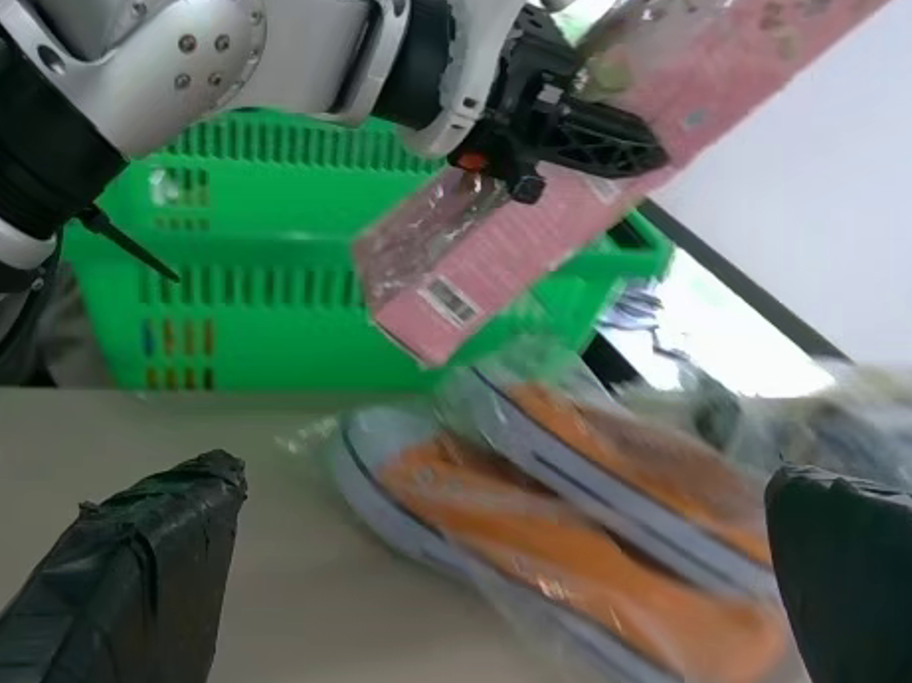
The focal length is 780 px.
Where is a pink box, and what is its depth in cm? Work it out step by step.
Position in the image: (729, 64)
Edges: (584, 44), (684, 168)
Apparent size = √((684 − 584)² + (168 − 44)²) = 159 px
True size ≈ 6.4 cm
Depth = focal length × true size / apparent size = 780 × 6.4 / 159 = 31.4 cm
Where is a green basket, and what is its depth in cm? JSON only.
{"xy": [293, 274], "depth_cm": 46.4}
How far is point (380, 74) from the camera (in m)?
0.267
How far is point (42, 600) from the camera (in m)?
0.064
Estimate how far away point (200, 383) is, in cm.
49.5
